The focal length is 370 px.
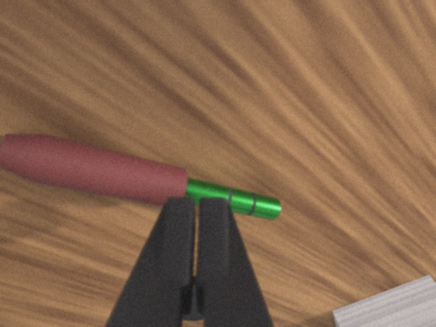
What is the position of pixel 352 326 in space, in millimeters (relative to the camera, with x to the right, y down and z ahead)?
(57, 69, 158)

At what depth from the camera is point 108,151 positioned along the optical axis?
0.081m

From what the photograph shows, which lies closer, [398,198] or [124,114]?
[124,114]

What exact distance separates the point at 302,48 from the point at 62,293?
3.93 inches

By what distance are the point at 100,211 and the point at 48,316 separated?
51mm

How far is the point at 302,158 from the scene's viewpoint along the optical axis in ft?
0.332

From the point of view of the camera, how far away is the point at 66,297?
0.385ft

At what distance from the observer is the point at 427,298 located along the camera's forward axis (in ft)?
0.514

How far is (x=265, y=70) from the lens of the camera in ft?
0.268

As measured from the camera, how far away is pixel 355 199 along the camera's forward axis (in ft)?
0.386

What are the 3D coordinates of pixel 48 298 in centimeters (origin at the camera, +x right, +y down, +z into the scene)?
(-5.3, 4.2, 11.6)

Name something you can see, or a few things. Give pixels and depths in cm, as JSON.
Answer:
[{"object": "plug", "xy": [118, 174], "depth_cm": 7.9}]

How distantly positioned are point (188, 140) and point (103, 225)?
0.116 feet

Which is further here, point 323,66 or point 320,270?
point 320,270

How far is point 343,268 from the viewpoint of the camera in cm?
14.4

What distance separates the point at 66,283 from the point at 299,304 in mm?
93

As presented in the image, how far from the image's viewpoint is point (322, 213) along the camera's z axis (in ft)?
0.389
